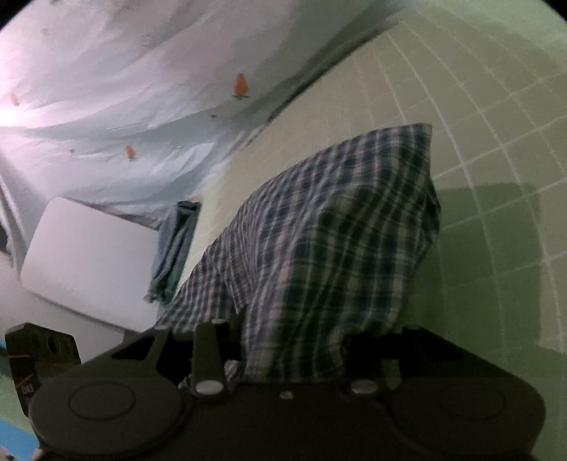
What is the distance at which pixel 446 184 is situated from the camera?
0.153 meters

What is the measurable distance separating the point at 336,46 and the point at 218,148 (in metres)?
0.432

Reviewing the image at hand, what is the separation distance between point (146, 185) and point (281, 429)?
0.977 metres

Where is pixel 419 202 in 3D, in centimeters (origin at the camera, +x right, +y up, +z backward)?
(5.2, 1.7, -9.4)

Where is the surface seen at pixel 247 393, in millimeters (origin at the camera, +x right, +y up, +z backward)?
(-9, -34, -53)

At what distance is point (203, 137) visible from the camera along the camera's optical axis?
686 millimetres

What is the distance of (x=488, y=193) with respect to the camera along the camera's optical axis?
0.126 m

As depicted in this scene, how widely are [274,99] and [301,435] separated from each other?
640 mm

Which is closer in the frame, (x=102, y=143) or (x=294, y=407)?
(x=294, y=407)

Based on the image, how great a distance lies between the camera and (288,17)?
0.376 meters

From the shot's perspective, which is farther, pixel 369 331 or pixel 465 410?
pixel 369 331

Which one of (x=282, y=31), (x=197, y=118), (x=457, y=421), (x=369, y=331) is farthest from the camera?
(x=197, y=118)

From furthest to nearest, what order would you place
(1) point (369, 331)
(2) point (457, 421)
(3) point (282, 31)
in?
(3) point (282, 31)
(1) point (369, 331)
(2) point (457, 421)

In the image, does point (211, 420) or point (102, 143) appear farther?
point (102, 143)

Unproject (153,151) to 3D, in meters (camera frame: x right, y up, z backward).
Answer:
(-0.427, 0.300, -0.736)

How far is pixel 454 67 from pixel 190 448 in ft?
0.931

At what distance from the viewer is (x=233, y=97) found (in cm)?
56.4

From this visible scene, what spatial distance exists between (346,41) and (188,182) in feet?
2.153

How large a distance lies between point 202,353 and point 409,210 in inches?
3.47

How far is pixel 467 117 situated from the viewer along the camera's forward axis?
14.4 centimetres

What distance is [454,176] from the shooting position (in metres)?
0.148

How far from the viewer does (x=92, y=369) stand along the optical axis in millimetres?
51

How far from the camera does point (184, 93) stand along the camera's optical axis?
1.816 ft
